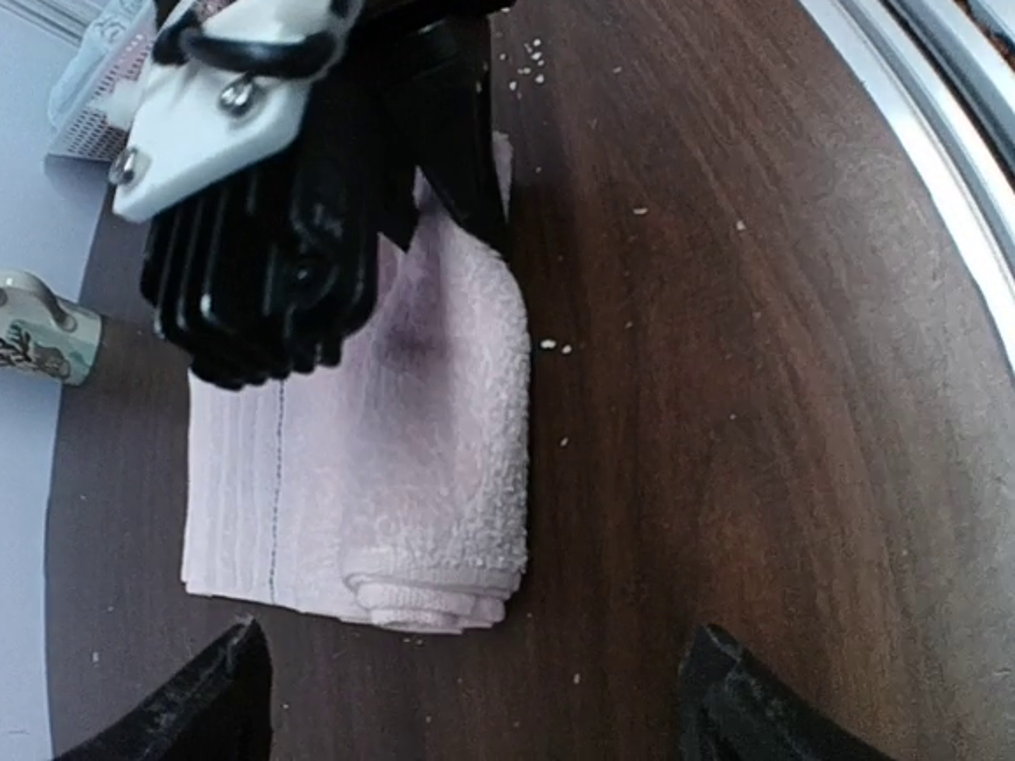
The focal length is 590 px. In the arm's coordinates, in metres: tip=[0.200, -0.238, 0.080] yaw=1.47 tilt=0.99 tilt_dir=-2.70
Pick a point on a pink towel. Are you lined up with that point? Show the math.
Pink towel: at (358, 490)
Where the gripper would land if lowered vertically: (635, 629)
Gap right in the picture ~ -0.049 m
Gap up in the picture ~ 0.037 m
Picture right, in the arm's axes = (cos(yaw), sin(yaw)) = (cos(1.47), sin(1.47)) = (0.101, 0.995)
Picture up, in the arm's axes = (-sin(yaw), cos(yaw)) = (-0.995, 0.101)
Move = gap right * picture right + gap up * picture up = -0.049 * (0.101, 0.995) + 0.037 * (-0.995, 0.101) = (-0.042, -0.045) m
New position = tip + move = (0.200, -0.238) + (-0.042, -0.045) = (0.158, -0.283) m
Length of the move = sqrt((-0.042)**2 + (-0.045)**2) = 0.062 m
Lined up (within 0.02 m)? 0.062 >= 0.02, so no
